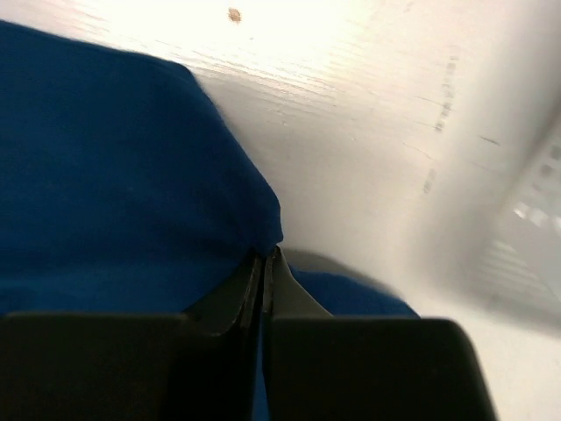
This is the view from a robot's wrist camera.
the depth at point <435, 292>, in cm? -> 21.4 centimetres
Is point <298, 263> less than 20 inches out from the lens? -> yes
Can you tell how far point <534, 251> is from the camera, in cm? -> 21.4 centimetres
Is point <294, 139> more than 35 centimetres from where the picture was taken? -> no
